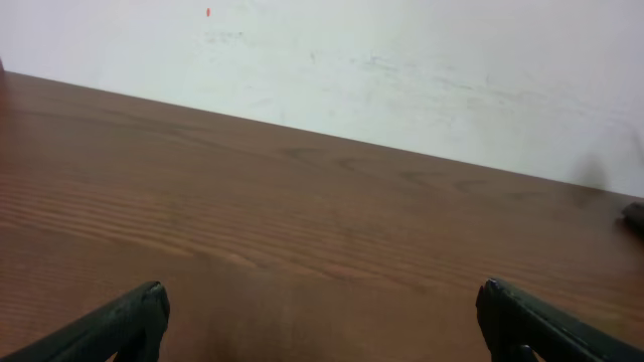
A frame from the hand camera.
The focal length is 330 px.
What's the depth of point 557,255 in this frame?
about 43.2 centimetres

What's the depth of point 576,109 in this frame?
about 57.3 centimetres

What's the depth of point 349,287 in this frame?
about 31.4 centimetres

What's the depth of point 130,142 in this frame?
about 44.8 centimetres

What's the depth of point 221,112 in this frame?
about 58.4 centimetres

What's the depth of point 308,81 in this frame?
about 55.5 centimetres

